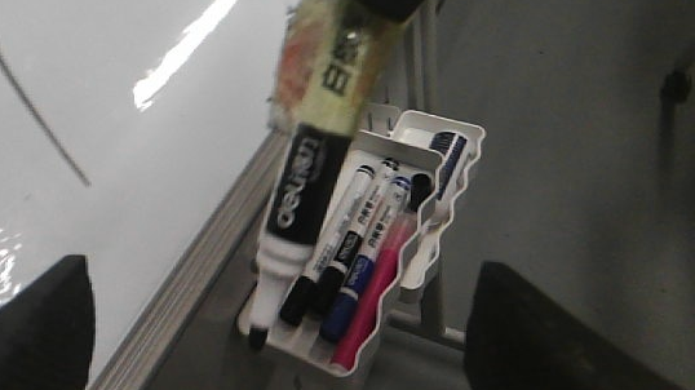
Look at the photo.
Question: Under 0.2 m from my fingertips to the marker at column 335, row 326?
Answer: No

